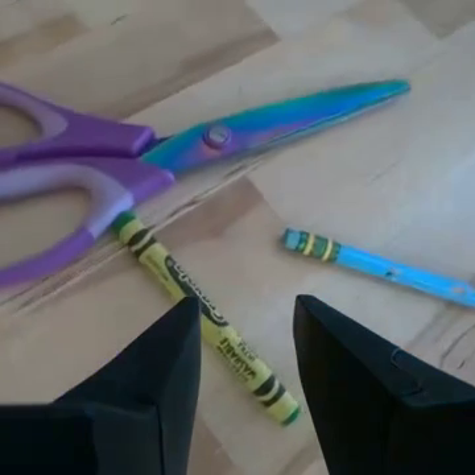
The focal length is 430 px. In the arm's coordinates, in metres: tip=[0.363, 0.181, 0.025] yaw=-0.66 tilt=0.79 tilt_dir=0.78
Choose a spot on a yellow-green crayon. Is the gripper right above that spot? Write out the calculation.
Yellow-green crayon: at (248, 367)
Spot straight below the gripper: (225, 337)
Gap right in the image ≈ 0.008 m
Gap up in the image ≈ -0.009 m
Image right, in the arm's axes = (cos(yaw), sin(yaw)) = (cos(-0.66), sin(-0.66)) = (0.790, -0.613)
Image up, in the arm's axes = (-sin(yaw), cos(yaw)) = (0.613, 0.790)
Move = gap right × image right + gap up × image up = 0.008 × (0.790, -0.613) + (-0.009) × (0.613, 0.790) = (0.001, -0.012) m
New position = tip + move = (0.363, 0.181) + (0.001, -0.012) = (0.364, 0.169) m
Distance to move = √(0.001² + (-0.012)²) = 0.012 m
Lined up (within 0.02 m)? 0.012 < 0.02, so yes
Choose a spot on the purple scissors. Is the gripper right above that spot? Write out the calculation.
Purple scissors: at (93, 153)
Spot straight below the gripper: (225, 337)
Gap right in the image ≈ -0.049 m
Gap up in the image ≈ 0.065 m
Image right, in the arm's axes = (cos(yaw), sin(yaw)) = (cos(-0.66), sin(-0.66)) = (0.790, -0.613)
Image up, in the arm's axes = (-sin(yaw), cos(yaw)) = (0.613, 0.790)
Move = gap right × image right + gap up × image up = -0.049 × (0.790, -0.613) + 0.065 × (0.613, 0.790) = (0.001, 0.081) m
New position = tip + move = (0.363, 0.181) + (0.001, 0.081) = (0.364, 0.262) m
Distance to move = √(0.001² + 0.081²) = 0.081 m
Lined up (within 0.02 m)? 0.081 ≥ 0.02, so no
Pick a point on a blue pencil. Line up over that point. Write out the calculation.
Blue pencil: at (451, 289)
Spot straight below the gripper: (225, 337)
Gap right in the image ≈ 0.085 m
Gap up in the image ≈ 0.021 m
Image right, in the arm's axes = (cos(yaw), sin(yaw)) = (cos(-0.66), sin(-0.66)) = (0.790, -0.613)
Image up, in the arm's axes = (-sin(yaw), cos(yaw)) = (0.613, 0.790)
Move = gap right × image right + gap up × image up = 0.085 × (0.790, -0.613) + 0.021 × (0.613, 0.790) = (0.080, -0.036) m
New position = tip + move = (0.363, 0.181) + (0.080, -0.036) = (0.443, 0.145) m
Distance to move = √(0.080² + (-0.036)²) = 0.088 m
Lined up before the move (within 0.02 m)? 0.088 ≥ 0.02, so no
